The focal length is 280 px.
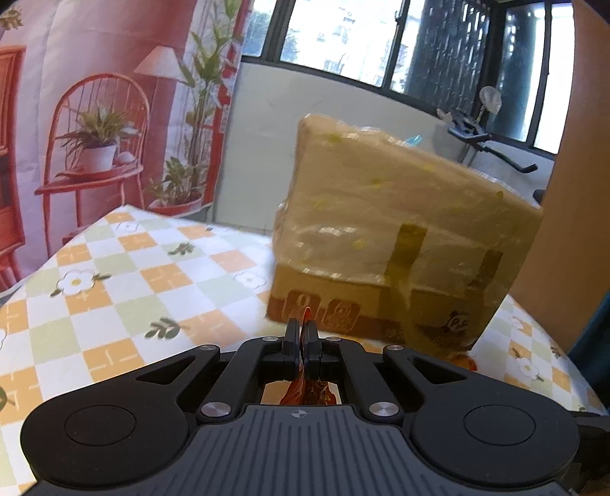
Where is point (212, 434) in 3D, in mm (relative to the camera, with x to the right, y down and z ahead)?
(-19, 37, 49)

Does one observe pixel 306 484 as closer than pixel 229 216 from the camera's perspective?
Yes

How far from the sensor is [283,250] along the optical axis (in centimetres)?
27.6

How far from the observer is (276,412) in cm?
5.8

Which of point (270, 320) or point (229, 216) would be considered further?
point (229, 216)

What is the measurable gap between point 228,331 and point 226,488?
0.265 metres

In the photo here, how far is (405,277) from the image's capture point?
0.903 ft

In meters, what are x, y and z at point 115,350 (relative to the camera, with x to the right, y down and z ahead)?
(-0.178, 0.089, 0.219)

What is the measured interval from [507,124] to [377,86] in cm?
93.7

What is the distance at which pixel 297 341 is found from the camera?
115 mm

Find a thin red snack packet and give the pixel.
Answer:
(307,393)

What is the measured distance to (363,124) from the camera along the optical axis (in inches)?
60.96

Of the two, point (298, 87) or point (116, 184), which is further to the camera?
point (298, 87)

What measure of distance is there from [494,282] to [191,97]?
1230 millimetres

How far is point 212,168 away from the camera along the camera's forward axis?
4.442 feet

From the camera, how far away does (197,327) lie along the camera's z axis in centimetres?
28.0

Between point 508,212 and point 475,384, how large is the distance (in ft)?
0.851

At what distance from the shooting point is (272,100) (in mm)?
1443
